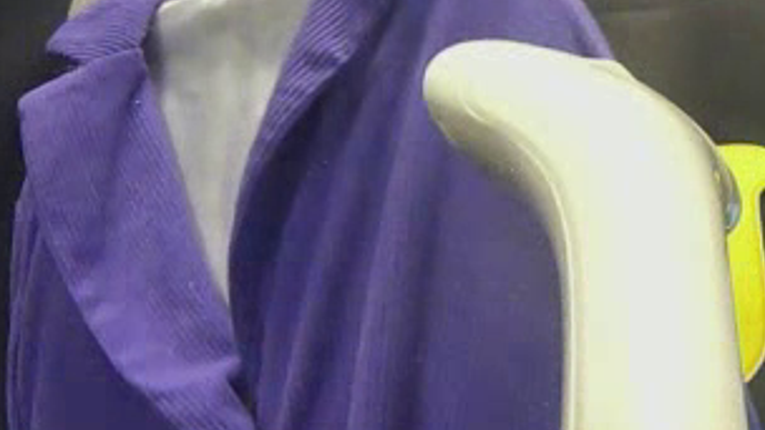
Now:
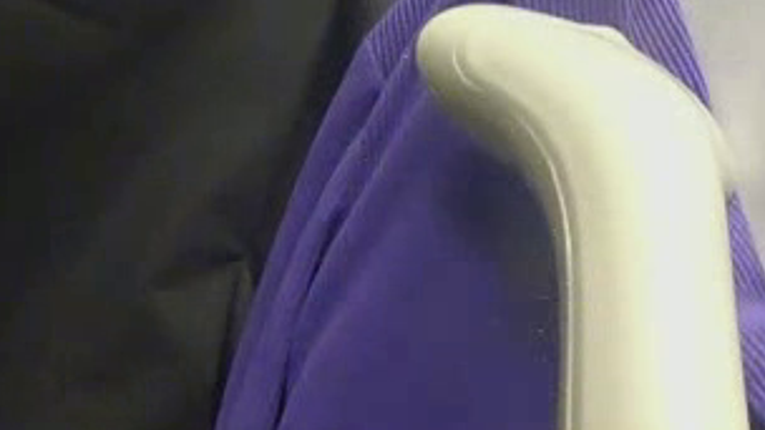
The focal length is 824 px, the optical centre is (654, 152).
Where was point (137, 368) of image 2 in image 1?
out of view
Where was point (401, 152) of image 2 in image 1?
[29, 290]
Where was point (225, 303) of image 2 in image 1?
hidden
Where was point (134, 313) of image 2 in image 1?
hidden
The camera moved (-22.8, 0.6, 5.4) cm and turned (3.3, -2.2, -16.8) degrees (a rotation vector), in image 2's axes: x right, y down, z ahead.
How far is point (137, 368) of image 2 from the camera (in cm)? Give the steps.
Match in image 1: out of view, so can't triangulate
Depth ≈ 64.7 cm
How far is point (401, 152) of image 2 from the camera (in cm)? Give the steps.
Match in image 1: (29, 290)
Lens distortion: too large to triangulate
Depth ≈ 28.2 cm
